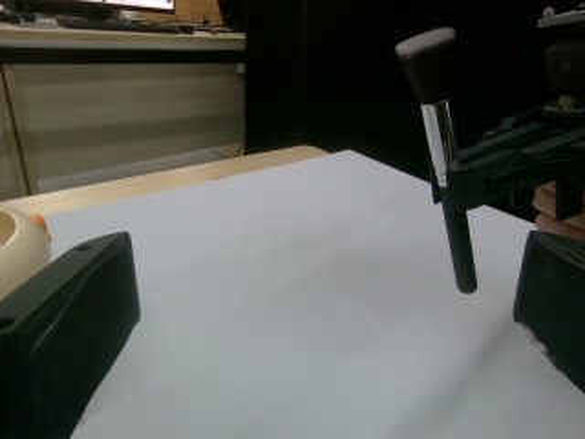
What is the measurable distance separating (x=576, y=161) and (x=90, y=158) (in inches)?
63.55

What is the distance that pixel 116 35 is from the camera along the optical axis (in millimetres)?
1389

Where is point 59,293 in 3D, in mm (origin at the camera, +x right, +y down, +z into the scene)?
(-37, 12, 62)

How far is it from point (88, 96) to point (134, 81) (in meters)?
0.183

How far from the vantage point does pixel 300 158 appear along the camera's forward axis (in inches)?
28.12

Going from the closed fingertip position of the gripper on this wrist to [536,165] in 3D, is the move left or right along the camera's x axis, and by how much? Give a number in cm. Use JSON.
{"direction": "right", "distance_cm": 11.7}

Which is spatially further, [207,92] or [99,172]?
[207,92]

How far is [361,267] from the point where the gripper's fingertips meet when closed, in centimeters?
28.6

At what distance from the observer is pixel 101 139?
151.2 cm

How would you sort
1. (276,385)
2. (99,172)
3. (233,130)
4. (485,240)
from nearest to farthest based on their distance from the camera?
(276,385), (485,240), (99,172), (233,130)

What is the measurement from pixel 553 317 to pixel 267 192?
45.5 cm

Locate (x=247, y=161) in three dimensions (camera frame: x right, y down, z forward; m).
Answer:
(-0.076, -0.097, 0.668)

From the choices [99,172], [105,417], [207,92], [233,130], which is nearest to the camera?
[105,417]

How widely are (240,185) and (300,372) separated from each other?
12.16 inches

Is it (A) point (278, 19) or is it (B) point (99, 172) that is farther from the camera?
(B) point (99, 172)

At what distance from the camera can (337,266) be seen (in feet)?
1.274

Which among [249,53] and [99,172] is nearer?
[249,53]

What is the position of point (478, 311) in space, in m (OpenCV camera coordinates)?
(0.164, 0.081, 0.351)

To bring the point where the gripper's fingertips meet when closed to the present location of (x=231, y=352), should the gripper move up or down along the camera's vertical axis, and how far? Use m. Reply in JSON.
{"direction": "down", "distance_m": 0.086}

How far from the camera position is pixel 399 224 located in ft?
1.578

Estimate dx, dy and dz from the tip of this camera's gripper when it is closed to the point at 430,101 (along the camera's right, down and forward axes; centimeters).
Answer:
(5.8, -6.4, 7.6)

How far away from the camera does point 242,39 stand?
68.55 inches

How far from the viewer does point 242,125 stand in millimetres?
1997

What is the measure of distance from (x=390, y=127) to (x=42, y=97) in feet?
3.796

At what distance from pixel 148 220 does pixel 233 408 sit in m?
0.246

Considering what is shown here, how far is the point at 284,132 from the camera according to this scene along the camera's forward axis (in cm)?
160.3

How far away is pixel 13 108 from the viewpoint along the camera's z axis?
1256mm
